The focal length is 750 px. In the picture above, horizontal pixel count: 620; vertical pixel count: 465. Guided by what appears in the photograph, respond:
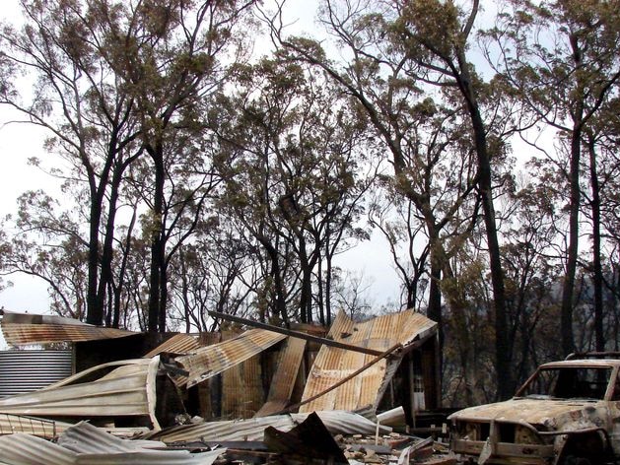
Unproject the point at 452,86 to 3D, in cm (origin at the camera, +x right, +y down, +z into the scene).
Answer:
(481, -493, 2512)

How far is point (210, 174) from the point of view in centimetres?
3147

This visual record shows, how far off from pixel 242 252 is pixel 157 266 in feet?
45.2

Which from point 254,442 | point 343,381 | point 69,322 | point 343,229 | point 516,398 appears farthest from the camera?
point 343,229

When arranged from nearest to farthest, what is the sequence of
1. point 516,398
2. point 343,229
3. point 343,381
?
point 516,398
point 343,381
point 343,229

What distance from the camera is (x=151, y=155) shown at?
27.0 meters

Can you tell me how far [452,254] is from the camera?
23.1 m

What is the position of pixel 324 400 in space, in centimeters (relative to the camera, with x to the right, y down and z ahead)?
(29, 331, 1476)

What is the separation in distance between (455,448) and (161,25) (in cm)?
2119

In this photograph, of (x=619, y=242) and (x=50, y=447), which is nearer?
(x=50, y=447)

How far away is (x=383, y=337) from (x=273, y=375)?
2.99m

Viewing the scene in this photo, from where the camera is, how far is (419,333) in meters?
15.3

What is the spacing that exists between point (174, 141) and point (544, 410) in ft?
76.5

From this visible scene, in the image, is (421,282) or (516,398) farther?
(421,282)

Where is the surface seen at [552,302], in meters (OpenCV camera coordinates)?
(13.12, 3.81, 40.18)

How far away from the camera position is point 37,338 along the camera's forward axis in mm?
18309

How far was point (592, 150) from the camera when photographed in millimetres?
26997

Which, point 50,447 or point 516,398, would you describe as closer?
point 50,447

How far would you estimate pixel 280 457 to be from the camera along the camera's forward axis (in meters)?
8.68

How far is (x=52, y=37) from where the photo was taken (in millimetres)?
27753

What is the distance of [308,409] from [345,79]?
1577 centimetres

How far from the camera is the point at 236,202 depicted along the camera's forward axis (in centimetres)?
2892

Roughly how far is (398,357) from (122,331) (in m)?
9.00
